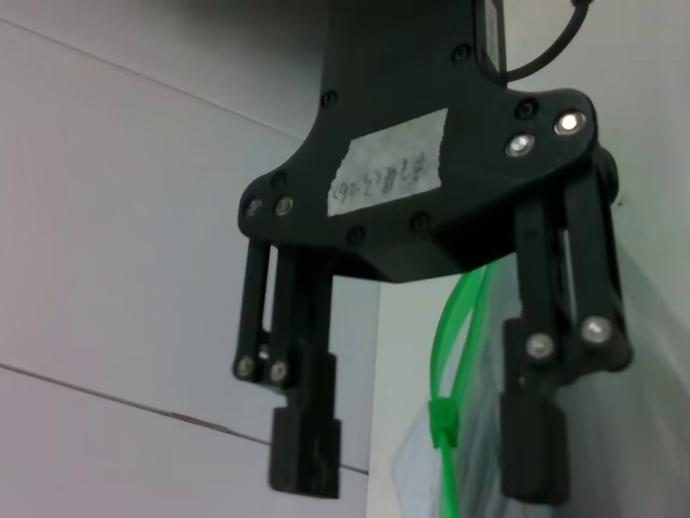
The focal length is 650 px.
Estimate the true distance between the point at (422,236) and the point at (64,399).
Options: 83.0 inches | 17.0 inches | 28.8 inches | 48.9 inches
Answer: 17.0 inches
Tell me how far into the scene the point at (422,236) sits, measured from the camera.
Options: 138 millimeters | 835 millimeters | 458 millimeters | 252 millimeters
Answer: 138 millimeters
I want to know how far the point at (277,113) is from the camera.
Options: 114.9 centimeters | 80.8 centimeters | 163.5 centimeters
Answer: 80.8 centimeters
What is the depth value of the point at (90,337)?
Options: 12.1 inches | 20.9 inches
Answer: 20.9 inches
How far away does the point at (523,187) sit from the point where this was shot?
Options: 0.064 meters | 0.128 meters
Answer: 0.128 meters
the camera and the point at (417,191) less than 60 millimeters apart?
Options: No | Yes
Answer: No
